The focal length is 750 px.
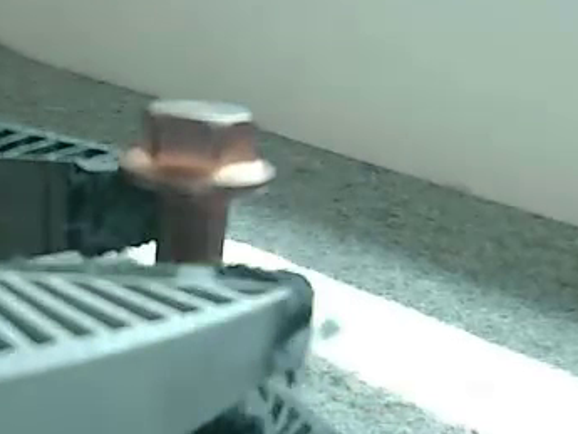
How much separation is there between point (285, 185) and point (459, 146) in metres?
0.11

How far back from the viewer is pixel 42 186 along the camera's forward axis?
0.340 ft

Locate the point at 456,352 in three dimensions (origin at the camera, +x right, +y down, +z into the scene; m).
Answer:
(0.075, 0.061, 0.347)

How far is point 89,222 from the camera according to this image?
0.11 m

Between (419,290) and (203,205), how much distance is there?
29.7 centimetres

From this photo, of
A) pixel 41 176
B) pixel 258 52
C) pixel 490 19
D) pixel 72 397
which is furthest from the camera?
pixel 258 52

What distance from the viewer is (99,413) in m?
0.07

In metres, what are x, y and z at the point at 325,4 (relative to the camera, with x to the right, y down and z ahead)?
(0.023, -0.138, 0.502)

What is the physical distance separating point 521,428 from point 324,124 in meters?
0.28

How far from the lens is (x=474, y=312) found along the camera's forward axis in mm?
377

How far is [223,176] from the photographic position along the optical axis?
0.10m

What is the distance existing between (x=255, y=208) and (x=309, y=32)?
0.14m

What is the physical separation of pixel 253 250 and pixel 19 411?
13.50 inches

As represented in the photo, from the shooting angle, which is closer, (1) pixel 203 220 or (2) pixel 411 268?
(1) pixel 203 220

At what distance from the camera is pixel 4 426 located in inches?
2.56

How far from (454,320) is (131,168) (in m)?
0.29

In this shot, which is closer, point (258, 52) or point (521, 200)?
point (521, 200)

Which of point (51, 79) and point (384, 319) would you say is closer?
point (384, 319)

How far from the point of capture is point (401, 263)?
16.15 inches

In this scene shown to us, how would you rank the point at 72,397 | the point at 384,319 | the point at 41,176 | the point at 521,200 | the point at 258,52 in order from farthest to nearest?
1. the point at 258,52
2. the point at 521,200
3. the point at 384,319
4. the point at 41,176
5. the point at 72,397

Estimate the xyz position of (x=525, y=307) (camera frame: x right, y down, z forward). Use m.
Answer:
(0.116, 0.045, 0.384)

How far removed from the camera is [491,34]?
454 millimetres

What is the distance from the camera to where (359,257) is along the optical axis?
41.4 centimetres
